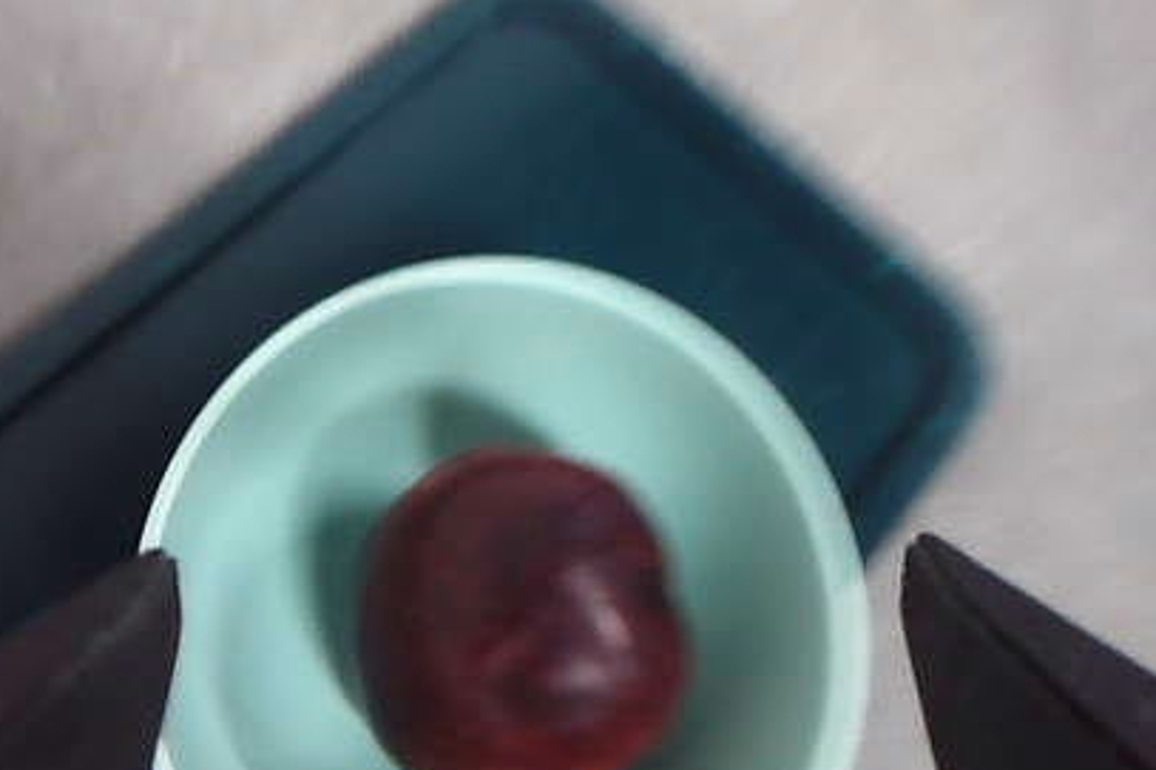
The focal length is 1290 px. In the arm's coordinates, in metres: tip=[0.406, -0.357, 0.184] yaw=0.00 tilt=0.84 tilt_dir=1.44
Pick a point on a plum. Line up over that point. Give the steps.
Plum: at (518, 626)
Spot straight below the gripper: (471, 726)
Gap right in the image ~ 0.006 m
Gap up in the image ~ 0.015 m
Image right, in the arm's axes = (cos(yaw), sin(yaw)) = (cos(0.00), sin(0.00)) = (1.000, 0.000)
Image up, in the arm's axes = (-sin(yaw), cos(yaw)) = (0.000, 1.000)
Move = gap right * image right + gap up * image up = 0.006 * (1.000, 0.000) + 0.015 * (0.000, 1.000) = (0.006, 0.015) m
New position = tip + move = (0.406, -0.357) + (0.006, 0.015) = (0.412, -0.342) m
Length of the move = sqrt(0.006**2 + 0.015**2) = 0.016 m
Already lined up (within 0.02 m)? 0.016 < 0.02, so yes
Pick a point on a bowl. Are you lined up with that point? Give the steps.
Bowl: at (254, 441)
Spot straight below the gripper: (471, 726)
Gap right in the image ~ -0.041 m
Gap up in the image ~ 0.050 m
Image right, in the arm's axes = (cos(yaw), sin(yaw)) = (cos(0.00), sin(0.00)) = (1.000, 0.000)
Image up, in the arm's axes = (-sin(yaw), cos(yaw)) = (0.000, 1.000)
Move = gap right * image right + gap up * image up = -0.041 * (1.000, 0.000) + 0.050 * (0.000, 1.000) = (-0.041, 0.050) m
New position = tip + move = (0.406, -0.357) + (-0.041, 0.050) = (0.365, -0.307) m
Length of the move = sqrt((-0.041)**2 + 0.050**2) = 0.065 m
Lined up (within 0.02 m)? 0.065 >= 0.02, so no
